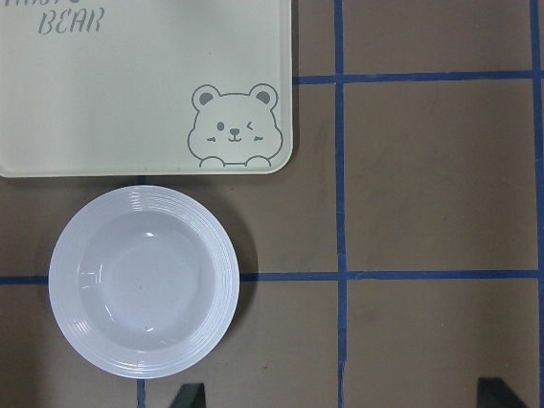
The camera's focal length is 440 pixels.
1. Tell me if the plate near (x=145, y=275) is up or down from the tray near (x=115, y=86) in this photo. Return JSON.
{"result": "down"}
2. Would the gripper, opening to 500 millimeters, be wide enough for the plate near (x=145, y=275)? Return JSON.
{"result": true}
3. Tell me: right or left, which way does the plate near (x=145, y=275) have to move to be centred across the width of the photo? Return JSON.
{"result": "right"}
